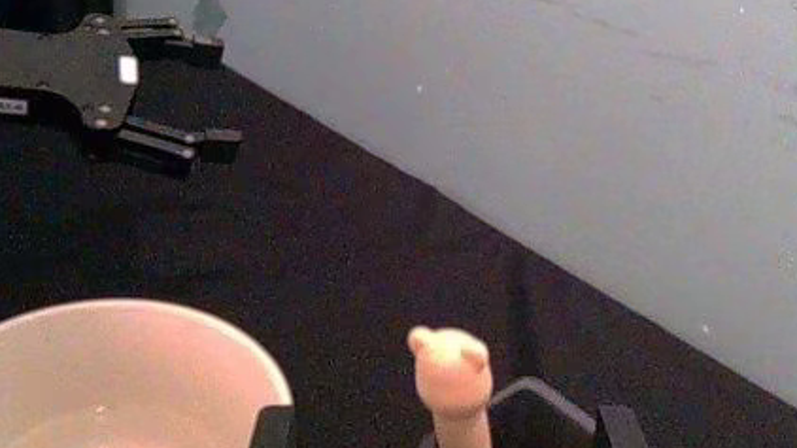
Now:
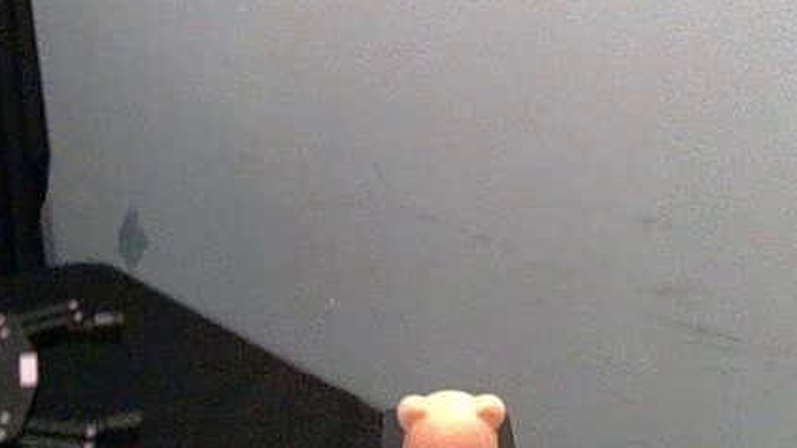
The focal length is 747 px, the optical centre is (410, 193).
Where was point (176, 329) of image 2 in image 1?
[250, 104]
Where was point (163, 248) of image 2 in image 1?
[242, 23]
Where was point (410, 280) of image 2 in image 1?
[512, 67]
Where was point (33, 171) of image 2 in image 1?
out of view
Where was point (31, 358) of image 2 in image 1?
[130, 60]
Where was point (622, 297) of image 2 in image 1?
[754, 96]
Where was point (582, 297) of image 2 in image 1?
[707, 94]
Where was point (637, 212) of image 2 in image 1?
[794, 0]
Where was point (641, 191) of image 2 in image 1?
out of view
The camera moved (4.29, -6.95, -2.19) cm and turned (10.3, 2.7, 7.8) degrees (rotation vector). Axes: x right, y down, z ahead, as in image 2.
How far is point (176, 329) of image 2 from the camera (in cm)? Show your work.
In image 1: (250, 104)
Lens distortion: small
Corrected for the turn = (250, 104) rotated by (-10.3, -2.7, -7.8) degrees = (212, 263)
Disparity in y = 263 - 329 = -66 px
Pixels from centre = 263 - 193 = 70 px
Depth = (focal length * move down - pixels from centre * move ahead) / disparity = (747 * (-6.95) - 70 * (-2.19)) / (-66) = (-5191.65 - (-153.3)) / (-66) = -5038.35 / (-66) = 76.3 cm
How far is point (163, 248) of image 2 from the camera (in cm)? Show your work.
In image 1: (242, 23)
Lens distortion: small
Corrected for the turn = (242, 23) rotated by (-10.3, -2.7, -7.8) degrees = (196, 185)
Disparity in y = 185 - 248 = -63 px
Pixels from centre = 185 - 193 = -8 px
Depth = (focal length * move down - pixels from centre * move ahead) / disparity = (747 * (-6.95) - (-8) * (-2.19)) / (-63) = (-5191.65 - 17.52) / (-63) = -5209.17 / (-63) = 82.7 cm
